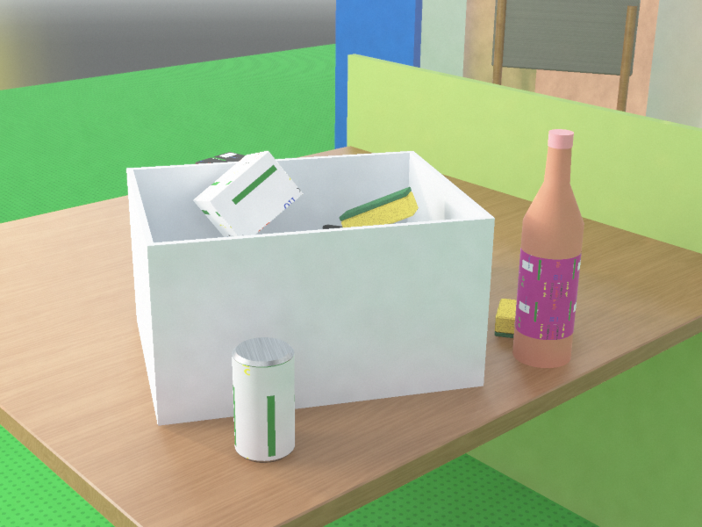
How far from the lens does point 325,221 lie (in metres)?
1.484

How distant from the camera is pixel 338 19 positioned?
373.9cm

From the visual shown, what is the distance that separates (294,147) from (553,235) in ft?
11.280

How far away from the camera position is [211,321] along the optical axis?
1.172 metres

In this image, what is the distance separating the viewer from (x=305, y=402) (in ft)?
4.073

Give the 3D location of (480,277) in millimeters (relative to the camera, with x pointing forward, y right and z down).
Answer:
(1243, 154, 16)

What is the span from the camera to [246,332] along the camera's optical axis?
46.76 inches

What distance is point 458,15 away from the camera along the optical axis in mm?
5459

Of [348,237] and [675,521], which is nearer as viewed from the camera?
[348,237]

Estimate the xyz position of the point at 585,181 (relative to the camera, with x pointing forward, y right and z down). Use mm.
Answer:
(1885, 423, -148)

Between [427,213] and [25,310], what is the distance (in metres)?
0.589

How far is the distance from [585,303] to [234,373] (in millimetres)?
643

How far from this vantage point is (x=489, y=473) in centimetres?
222.6

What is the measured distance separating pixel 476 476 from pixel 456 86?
815 mm

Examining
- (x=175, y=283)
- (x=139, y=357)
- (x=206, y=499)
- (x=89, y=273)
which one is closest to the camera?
(x=206, y=499)

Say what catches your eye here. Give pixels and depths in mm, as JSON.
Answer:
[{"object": "can", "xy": [263, 399], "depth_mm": 1098}, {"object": "box", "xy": [248, 196], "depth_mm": 1262}]

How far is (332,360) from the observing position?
4.037 feet
